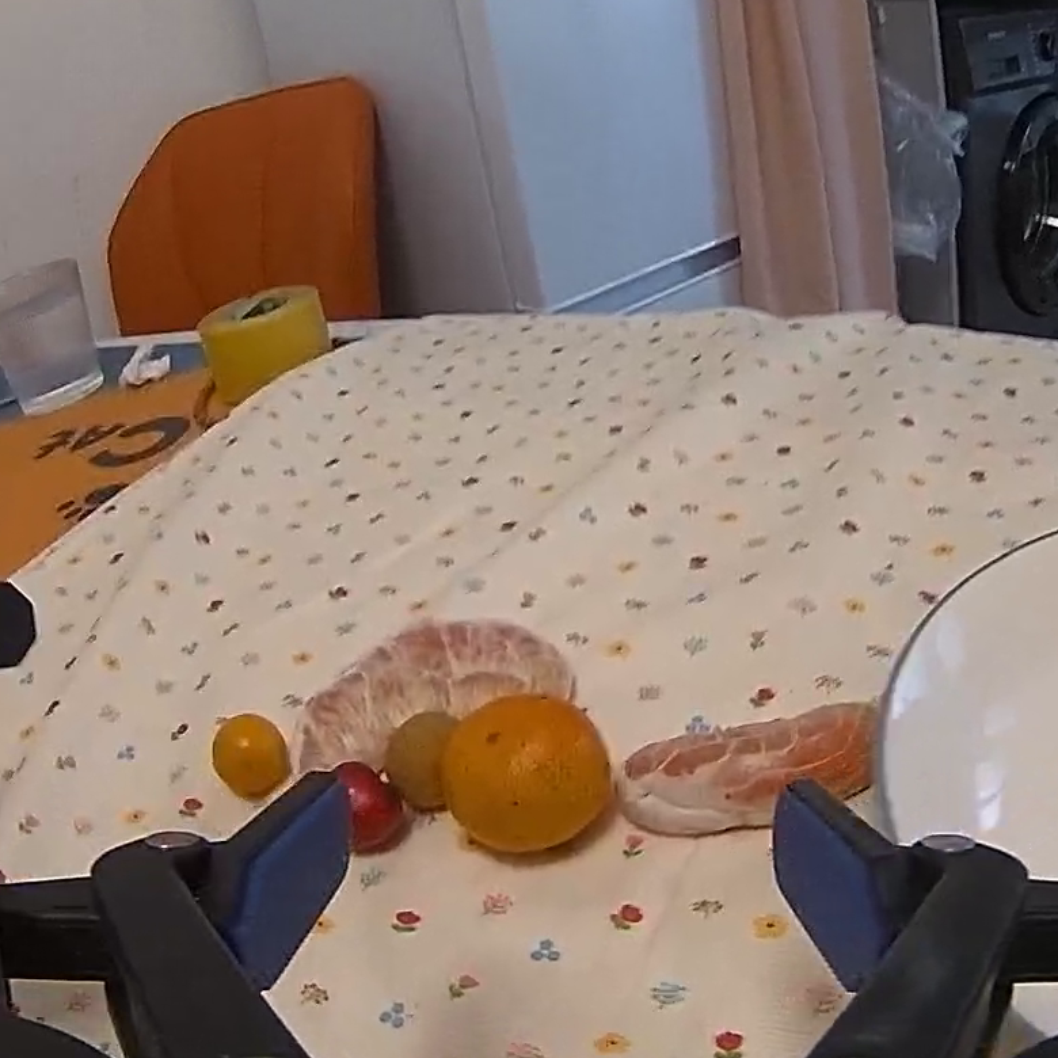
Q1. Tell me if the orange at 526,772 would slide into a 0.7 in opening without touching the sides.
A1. no

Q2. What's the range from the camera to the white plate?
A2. ~9.9 in

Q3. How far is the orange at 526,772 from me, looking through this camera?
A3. ~9.6 in

